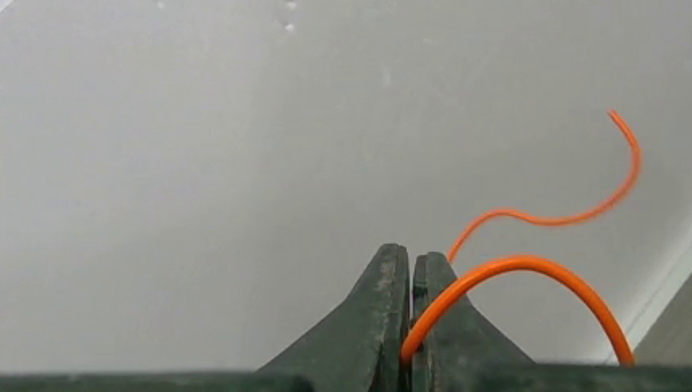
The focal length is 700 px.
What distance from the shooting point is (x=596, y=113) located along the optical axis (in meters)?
0.598

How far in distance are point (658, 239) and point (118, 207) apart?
20.06 inches

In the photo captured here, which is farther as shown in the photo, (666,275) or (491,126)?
(666,275)

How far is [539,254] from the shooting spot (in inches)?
24.09

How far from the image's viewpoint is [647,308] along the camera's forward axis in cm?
67.2

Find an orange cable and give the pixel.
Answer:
[518, 260]

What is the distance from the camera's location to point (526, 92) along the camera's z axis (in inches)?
22.07

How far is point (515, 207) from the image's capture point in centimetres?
58.8

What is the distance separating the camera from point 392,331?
0.098 metres

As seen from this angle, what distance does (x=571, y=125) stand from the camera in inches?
23.21

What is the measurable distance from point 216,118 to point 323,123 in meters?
0.074

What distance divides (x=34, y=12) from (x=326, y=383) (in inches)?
15.47

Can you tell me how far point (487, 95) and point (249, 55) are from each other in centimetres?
19.5

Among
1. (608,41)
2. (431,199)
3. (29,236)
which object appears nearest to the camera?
(29,236)

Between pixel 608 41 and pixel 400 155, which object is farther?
pixel 608 41

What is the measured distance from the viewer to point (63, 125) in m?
0.429

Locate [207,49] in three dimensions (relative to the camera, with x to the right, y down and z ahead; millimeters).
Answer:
(-86, -93, 450)

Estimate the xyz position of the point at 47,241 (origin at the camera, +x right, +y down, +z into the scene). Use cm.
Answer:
(-17.9, 2.7, 44.2)
